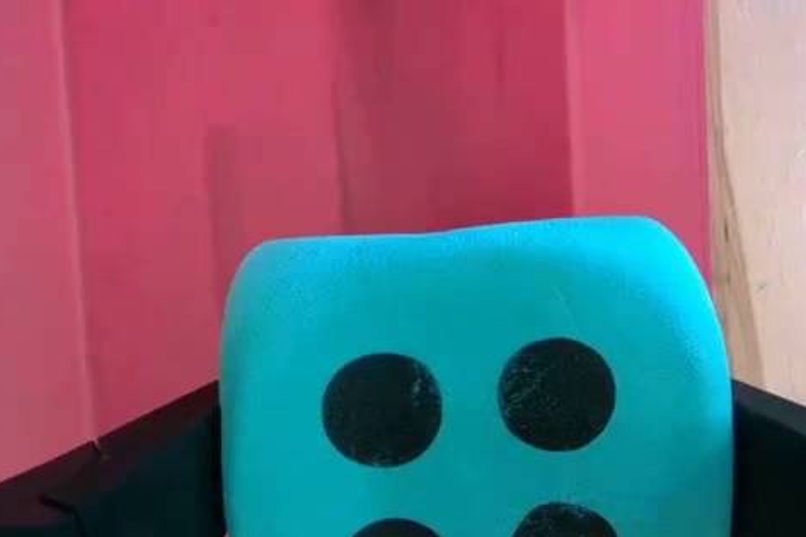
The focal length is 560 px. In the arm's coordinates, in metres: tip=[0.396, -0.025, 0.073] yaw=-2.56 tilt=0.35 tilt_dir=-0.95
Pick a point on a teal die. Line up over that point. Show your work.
Teal die: pixel (469, 409)
Where the gripper would land: (477, 398)
Offset right in the picture ≈ -0.004 m
Offset up in the picture ≈ 0.004 m
Picture right, in the arm's axes = (cos(yaw), sin(yaw)) = (cos(-2.56), sin(-2.56)) = (-0.836, -0.549)
Picture up, in the arm's axes = (-sin(yaw), cos(yaw)) = (0.549, -0.836)
Move = offset right * picture right + offset up * picture up = -0.004 * (-0.836, -0.549) + 0.004 * (0.549, -0.836) = (0.006, -0.001) m
Target = tip + move = (0.396, -0.025) + (0.006, -0.001) = (0.402, -0.026) m
Length of the move = sqrt(0.006^2 + (-0.001)^2) = 0.006 m
Lined up before moving (within 0.02 m)? 0.006 < 0.02, so yes
